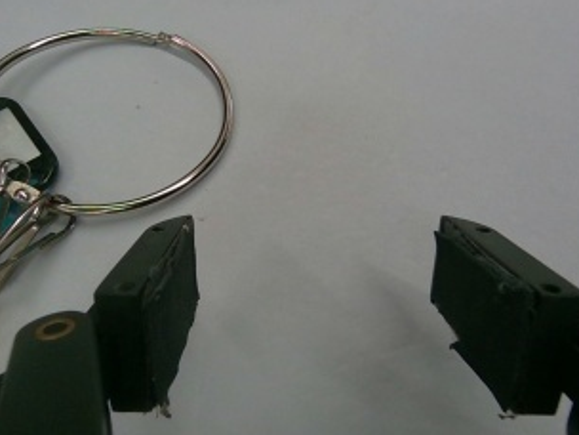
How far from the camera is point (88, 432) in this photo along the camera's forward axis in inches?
1.81

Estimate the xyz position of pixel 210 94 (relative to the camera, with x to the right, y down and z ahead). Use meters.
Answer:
(-0.030, -0.046, 0.155)

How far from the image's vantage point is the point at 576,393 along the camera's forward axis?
6.4 centimetres

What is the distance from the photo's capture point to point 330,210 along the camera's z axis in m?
0.133

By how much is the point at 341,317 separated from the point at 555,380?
0.058 metres

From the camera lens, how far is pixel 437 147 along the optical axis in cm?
14.6

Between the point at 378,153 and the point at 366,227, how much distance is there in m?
0.029

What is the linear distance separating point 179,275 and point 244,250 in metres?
0.046

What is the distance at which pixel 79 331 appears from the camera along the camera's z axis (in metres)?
0.062

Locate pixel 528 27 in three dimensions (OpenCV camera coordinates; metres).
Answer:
(0.101, -0.080, 0.176)

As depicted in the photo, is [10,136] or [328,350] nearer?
[328,350]

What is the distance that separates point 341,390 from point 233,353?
30mm

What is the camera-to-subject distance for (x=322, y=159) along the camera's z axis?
0.142 meters

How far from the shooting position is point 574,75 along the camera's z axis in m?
0.164

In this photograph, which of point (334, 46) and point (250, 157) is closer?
point (250, 157)

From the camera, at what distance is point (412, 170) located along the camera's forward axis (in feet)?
0.462

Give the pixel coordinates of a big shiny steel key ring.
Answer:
[109, 123]

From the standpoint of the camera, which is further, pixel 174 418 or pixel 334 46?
pixel 334 46
